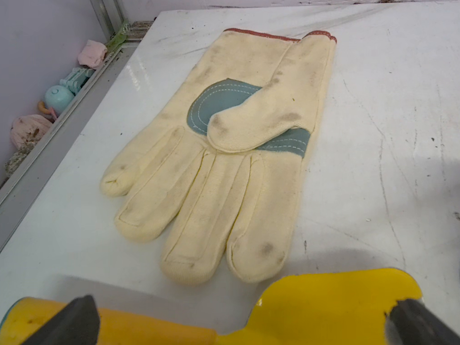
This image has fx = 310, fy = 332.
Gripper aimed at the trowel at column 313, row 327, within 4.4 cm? Nope
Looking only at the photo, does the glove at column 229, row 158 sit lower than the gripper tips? Nope
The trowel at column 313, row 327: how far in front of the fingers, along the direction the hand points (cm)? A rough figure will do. 3
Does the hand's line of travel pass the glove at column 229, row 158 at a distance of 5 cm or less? Yep
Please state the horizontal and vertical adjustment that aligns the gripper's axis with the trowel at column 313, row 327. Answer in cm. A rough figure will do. right: 3, then down: 6
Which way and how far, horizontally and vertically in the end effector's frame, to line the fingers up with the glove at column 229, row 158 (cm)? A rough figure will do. left: 1, then down: 2
